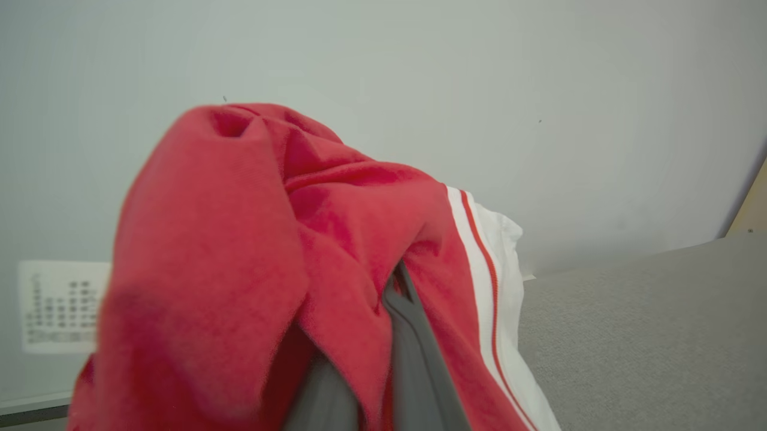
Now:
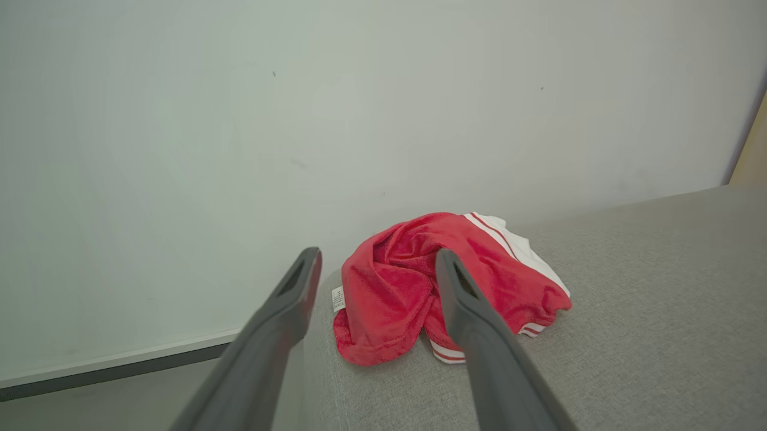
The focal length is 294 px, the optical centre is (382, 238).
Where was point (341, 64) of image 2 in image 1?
[343, 95]
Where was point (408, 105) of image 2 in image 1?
[421, 138]
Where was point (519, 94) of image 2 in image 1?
[555, 124]
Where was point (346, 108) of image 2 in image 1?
[348, 143]
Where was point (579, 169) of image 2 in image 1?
[623, 207]
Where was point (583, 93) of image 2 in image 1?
[633, 121]
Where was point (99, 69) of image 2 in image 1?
[69, 105]
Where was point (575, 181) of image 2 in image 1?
[617, 219]
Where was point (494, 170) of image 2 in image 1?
[521, 209]
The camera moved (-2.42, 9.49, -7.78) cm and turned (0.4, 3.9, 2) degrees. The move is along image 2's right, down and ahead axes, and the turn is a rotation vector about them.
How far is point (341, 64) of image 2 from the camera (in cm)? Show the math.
In image 1: (343, 95)
Lens distortion: small
Without the rotation = (343, 95) rotated by (-0.4, -3.9, -2) degrees = (318, 98)
Shift in y = 98 - 64 = 34 px
Pixels from centre = 98 - 238 = -140 px
Depth = (focal length * move down - pixels from centre * move ahead) / shift = (294 * 9.49 - (-140) * (-7.78)) / 34 = (2790.06 - 1089.2) / 34 = 1700.86 / 34 = 50.0 cm
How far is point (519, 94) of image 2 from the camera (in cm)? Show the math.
In image 1: (555, 124)
Lens distortion: small
Without the rotation = (555, 124) rotated by (-0.4, -3.9, -2) degrees = (525, 125)
Shift in y = 125 - 94 = 31 px
Pixels from centre = 125 - 238 = -113 px
Depth = (focal length * move down - pixels from centre * move ahead) / shift = (294 * 9.49 - (-113) * (-7.78)) / 31 = (2790.06 - 879.14) / 31 = 1910.92 / 31 = 61.6 cm
